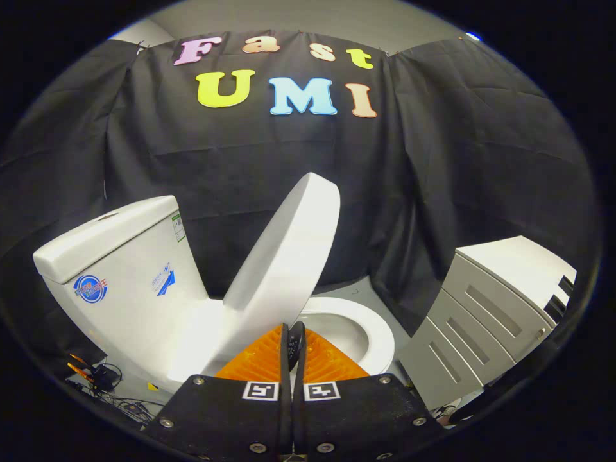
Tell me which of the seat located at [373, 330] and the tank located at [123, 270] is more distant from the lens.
seat
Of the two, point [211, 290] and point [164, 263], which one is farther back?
point [211, 290]
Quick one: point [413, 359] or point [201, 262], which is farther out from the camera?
point [201, 262]
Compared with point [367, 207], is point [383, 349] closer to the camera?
yes
